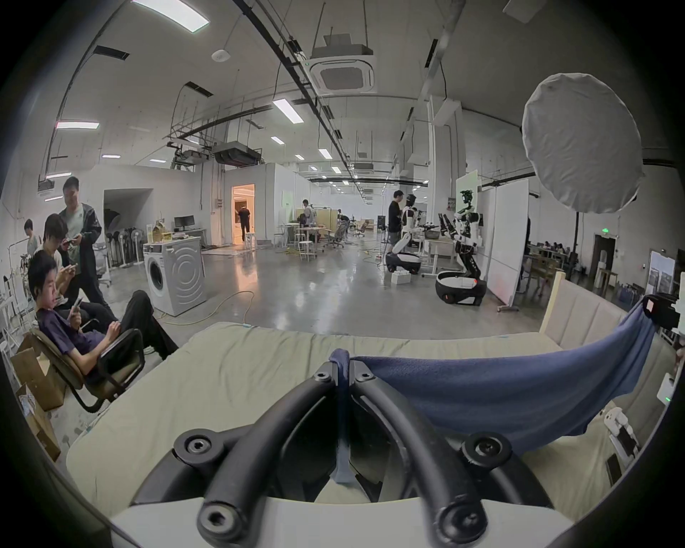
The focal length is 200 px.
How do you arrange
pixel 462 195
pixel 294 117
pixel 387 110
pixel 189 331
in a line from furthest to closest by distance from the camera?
pixel 387 110 > pixel 294 117 > pixel 462 195 > pixel 189 331

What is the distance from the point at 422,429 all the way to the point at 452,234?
8.825 feet

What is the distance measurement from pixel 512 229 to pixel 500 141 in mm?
5566

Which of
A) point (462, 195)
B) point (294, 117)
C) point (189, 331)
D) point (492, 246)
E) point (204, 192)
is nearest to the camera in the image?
point (189, 331)

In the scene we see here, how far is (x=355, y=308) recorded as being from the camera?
2.45m

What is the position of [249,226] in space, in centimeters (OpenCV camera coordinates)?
(-333.3, -173.5, 664.6)

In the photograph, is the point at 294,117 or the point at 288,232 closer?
the point at 294,117

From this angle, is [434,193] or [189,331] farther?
[434,193]

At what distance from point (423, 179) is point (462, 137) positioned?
2093mm

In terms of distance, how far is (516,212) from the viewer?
204.1 centimetres

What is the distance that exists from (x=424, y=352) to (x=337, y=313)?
5.095 feet

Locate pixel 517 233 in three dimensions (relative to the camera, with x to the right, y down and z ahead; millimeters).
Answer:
(2359, -559, 2038)

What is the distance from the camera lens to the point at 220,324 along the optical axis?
3.183 ft

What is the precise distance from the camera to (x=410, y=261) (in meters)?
3.77

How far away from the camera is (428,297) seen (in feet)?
9.07

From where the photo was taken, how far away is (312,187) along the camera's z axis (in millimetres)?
6903

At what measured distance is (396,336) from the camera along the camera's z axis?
184.1 cm

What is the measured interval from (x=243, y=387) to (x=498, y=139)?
8.61 m

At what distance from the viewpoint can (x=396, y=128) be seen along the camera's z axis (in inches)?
226.95

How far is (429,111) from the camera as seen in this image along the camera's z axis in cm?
427.8

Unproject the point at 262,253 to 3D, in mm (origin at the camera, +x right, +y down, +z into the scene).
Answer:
(-2358, -625, 5613)

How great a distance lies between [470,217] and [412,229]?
5.071ft

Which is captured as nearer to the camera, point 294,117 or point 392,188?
point 294,117
